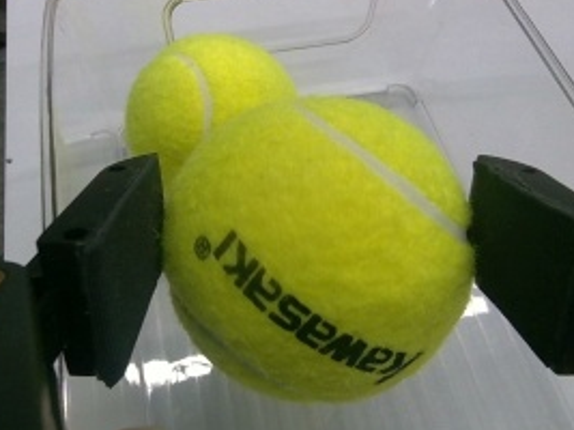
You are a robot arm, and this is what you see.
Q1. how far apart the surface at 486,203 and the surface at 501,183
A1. 6 millimeters

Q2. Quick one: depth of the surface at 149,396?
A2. 160 millimeters

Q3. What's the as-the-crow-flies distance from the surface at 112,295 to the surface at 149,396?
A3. 96 millimeters

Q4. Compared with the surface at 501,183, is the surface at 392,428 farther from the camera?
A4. yes

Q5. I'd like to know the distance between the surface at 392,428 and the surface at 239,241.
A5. 110 millimeters

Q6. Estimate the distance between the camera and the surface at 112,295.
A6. 80 millimeters

